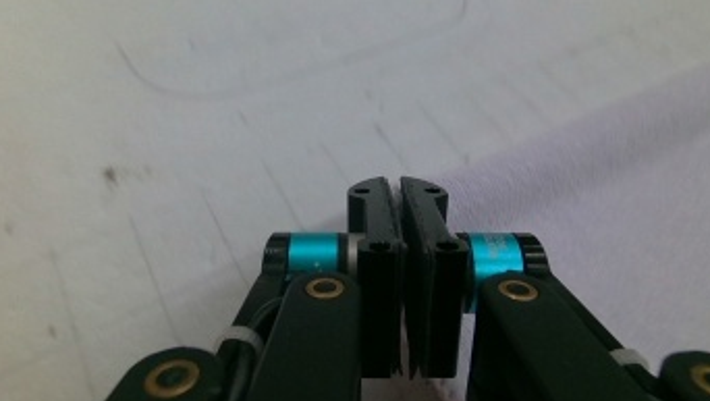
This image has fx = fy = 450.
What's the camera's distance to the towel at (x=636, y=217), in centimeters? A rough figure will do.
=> I'd estimate 15 centimeters.
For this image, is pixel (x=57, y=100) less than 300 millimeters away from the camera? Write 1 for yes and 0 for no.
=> 1
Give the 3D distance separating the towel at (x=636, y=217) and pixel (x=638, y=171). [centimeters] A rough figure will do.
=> 2 centimeters or so.
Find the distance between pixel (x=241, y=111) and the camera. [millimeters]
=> Its depth is about 145 millimeters.
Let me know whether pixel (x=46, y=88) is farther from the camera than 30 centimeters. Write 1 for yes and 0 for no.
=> 0
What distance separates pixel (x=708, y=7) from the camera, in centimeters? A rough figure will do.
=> Somewhere near 23 centimeters.
